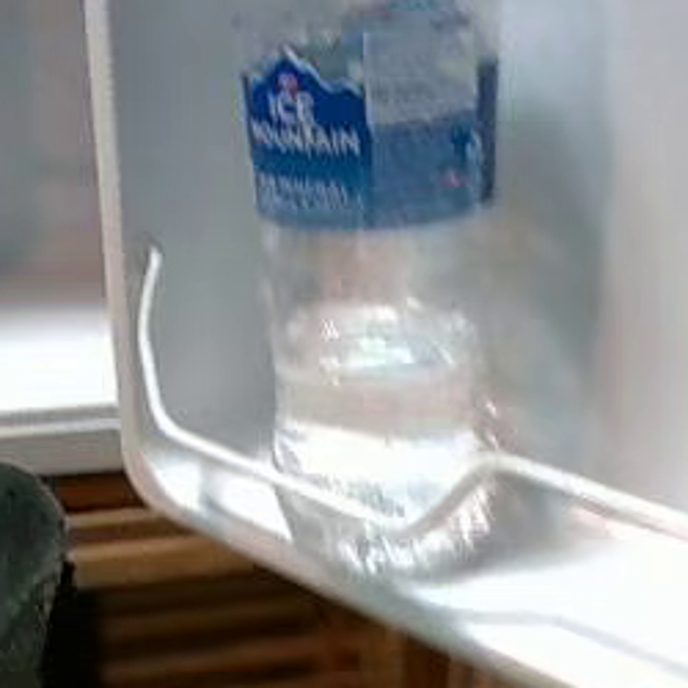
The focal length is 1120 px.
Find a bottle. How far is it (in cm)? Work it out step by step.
Pixel: (370, 9)
Opposite edges: (251, 158), (491, 158)
Size in pixels = 491 - 251 = 240 px
Actual size: about 5.6 cm
Distance = focal length * actual size / size in pixels = 1120 * 5.6 / 240 = 26.1 cm
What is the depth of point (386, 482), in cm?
29.0
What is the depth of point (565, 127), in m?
0.28
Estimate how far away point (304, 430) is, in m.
0.30
